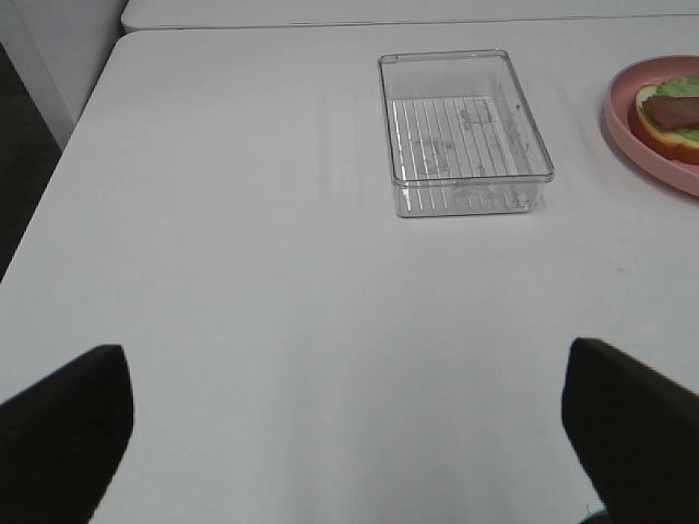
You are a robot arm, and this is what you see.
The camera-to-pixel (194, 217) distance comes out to forty-eight centimetres.
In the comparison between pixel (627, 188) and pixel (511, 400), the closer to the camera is pixel (511, 400).
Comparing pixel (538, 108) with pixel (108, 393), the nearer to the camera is pixel (108, 393).
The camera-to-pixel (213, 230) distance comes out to forty-seven centimetres.
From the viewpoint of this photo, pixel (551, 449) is thirty-five centimetres away.
